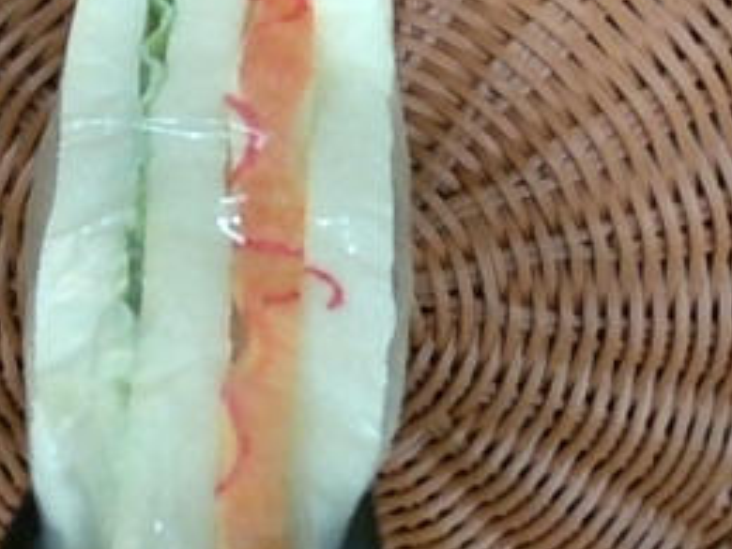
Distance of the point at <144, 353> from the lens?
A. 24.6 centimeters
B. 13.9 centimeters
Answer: B.
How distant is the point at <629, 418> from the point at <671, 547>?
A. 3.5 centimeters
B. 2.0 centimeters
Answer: A.
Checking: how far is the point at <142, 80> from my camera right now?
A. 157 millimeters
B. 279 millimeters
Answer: A.
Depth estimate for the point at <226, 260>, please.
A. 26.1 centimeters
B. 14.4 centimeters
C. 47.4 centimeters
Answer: B.
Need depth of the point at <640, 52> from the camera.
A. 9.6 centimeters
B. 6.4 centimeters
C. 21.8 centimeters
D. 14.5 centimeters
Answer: C.
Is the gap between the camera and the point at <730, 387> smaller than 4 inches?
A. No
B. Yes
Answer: A.
